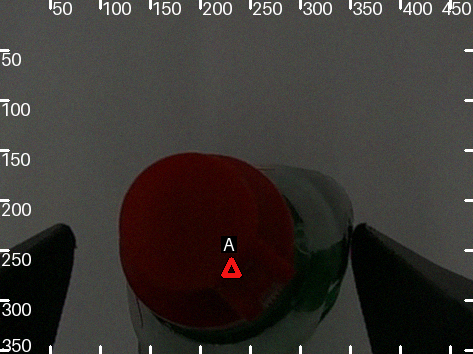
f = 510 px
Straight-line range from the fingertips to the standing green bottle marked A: 68 millimeters.
